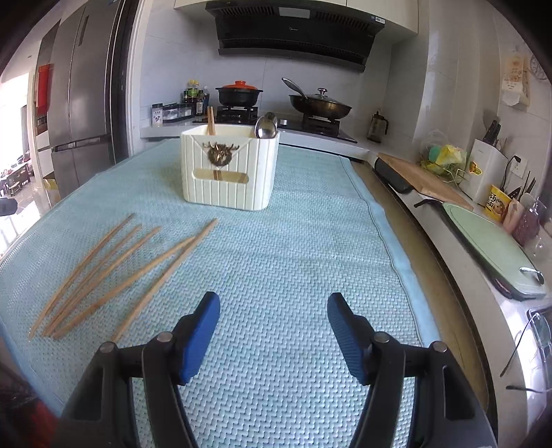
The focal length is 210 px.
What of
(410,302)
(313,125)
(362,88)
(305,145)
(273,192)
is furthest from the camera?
(362,88)

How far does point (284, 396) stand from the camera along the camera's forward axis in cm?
13.8

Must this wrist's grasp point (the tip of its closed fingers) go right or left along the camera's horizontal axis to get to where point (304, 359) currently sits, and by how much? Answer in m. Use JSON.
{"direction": "right", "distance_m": 0.027}

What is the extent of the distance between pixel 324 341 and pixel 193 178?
310 mm

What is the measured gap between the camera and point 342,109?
831mm

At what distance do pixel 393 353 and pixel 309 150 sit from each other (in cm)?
79.3

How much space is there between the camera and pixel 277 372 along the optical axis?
0.512ft

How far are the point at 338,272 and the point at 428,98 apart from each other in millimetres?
965

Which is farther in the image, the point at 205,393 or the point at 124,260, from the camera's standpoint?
the point at 124,260

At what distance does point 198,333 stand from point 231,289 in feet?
0.484

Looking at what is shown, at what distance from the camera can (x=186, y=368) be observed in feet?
0.202

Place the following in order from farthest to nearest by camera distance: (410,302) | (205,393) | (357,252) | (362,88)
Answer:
1. (362,88)
2. (357,252)
3. (410,302)
4. (205,393)

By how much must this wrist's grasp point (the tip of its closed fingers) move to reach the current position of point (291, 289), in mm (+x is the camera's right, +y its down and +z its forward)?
(20, 22, 106)

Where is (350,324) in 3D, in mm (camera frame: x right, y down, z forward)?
(34, 38, 84)

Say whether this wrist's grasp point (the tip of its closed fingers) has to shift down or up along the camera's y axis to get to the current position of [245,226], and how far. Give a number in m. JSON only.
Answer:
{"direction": "up", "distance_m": 0.054}

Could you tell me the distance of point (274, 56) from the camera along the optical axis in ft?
3.087

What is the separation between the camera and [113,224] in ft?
0.943

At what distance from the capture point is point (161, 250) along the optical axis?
25.1 centimetres

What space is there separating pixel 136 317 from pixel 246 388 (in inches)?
5.11

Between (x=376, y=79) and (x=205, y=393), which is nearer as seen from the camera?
(x=205, y=393)

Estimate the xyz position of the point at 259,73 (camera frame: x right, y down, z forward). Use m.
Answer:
(-0.080, -1.038, 1.034)

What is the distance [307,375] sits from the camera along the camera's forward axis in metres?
0.155

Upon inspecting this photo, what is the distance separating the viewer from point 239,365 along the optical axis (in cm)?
15.8

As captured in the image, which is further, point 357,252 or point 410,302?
point 357,252

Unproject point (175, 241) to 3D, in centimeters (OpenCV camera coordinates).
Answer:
(-13.6, 0.4, 27.3)

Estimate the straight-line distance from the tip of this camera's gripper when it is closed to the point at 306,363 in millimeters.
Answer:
89

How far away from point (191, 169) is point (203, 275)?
0.186 metres
